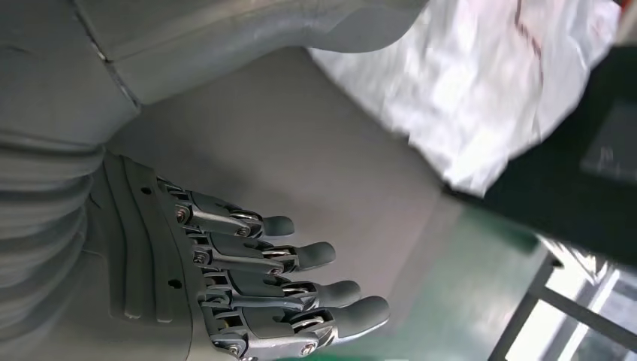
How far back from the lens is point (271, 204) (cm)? 24.6 cm
